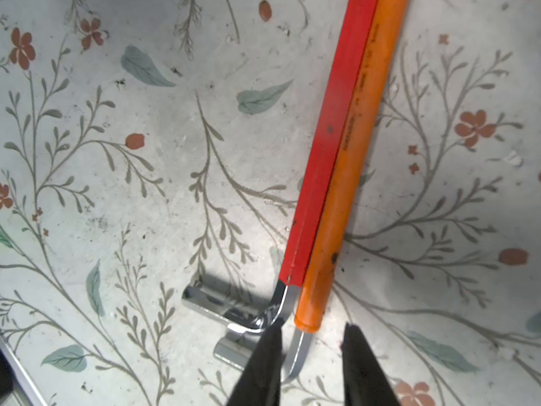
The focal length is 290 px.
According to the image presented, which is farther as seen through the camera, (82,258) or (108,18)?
(82,258)

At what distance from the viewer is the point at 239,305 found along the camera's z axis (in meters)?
0.144

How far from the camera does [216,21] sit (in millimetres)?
126

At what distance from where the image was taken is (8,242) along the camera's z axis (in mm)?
195

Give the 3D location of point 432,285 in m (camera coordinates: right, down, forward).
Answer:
(0.064, 0.030, 0.110)

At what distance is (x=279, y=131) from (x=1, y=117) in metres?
0.163

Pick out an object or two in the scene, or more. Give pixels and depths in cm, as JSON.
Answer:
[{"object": "orange-sleeved key", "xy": [364, 109], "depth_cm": 10.0}, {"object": "red-sleeved key", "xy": [332, 109], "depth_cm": 10.5}]

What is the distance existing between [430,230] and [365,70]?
6.2 cm

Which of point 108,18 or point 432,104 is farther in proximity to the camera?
point 108,18

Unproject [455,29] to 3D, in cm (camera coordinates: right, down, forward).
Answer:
(6.7, -5.9, 9.3)

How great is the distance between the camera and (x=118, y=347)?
0.575 ft

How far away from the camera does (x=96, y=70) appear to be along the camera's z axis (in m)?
0.154

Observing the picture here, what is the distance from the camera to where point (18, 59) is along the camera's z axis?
0.563 feet

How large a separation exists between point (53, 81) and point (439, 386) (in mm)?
226

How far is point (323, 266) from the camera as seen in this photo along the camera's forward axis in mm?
115

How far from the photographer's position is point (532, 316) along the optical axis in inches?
3.88

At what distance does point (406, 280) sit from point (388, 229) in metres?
0.020
